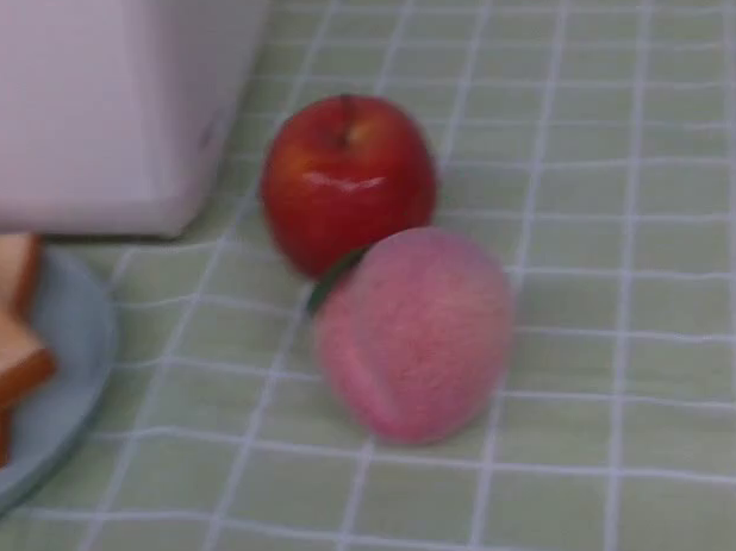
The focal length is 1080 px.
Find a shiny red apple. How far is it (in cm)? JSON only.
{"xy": [347, 179], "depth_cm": 45.5}
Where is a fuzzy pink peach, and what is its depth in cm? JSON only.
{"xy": [416, 313], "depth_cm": 39.1}
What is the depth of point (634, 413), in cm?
43.8
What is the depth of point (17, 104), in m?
0.464
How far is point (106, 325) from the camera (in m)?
0.472
